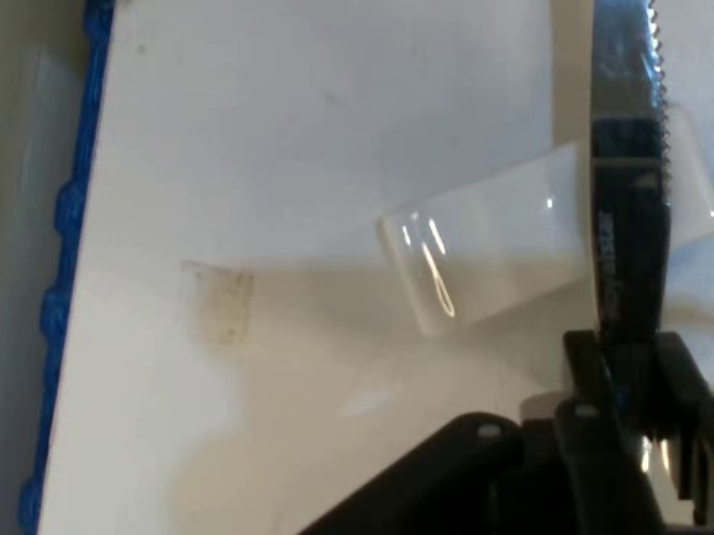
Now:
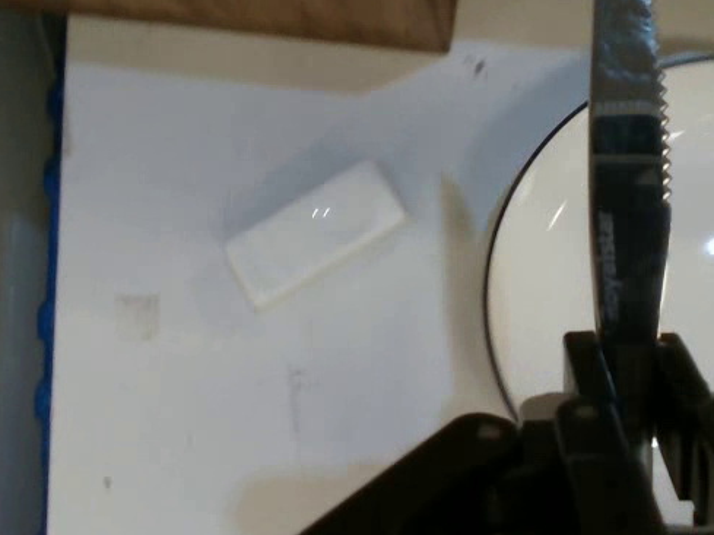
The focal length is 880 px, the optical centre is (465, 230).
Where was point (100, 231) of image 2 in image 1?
[167, 145]
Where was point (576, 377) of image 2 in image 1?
on the gripper
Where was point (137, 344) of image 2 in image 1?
[208, 348]
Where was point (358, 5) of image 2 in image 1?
out of view
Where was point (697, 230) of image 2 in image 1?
out of view
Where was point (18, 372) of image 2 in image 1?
[26, 258]
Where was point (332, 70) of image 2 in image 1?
out of view
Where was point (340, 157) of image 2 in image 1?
hidden
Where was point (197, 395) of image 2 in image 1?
[297, 454]
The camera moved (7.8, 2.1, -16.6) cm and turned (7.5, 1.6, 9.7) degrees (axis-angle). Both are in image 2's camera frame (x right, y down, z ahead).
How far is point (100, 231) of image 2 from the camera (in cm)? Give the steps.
Match in image 1: (167, 145)
Lens distortion: small
Corrected for the turn = (167, 145) rotated by (-7.5, -1.6, -9.7) degrees = (139, 314)
Shift in y = 314 − 231 = 83 px
Pixels from centre = 314 − 230 = 84 px
Depth = (focal length × move down − pixels from centre × move ahead) ÷ shift = (880 × 2.1 − 84 × (-16.6)) ÷ 83 = (1848 − (-1394.4)) ÷ 83 = 3242.4 ÷ 83 = 39.1 cm
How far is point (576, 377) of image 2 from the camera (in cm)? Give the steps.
Match in image 1: it moves with the camera, so can't triangulate
Depth ≈ 15.8 cm
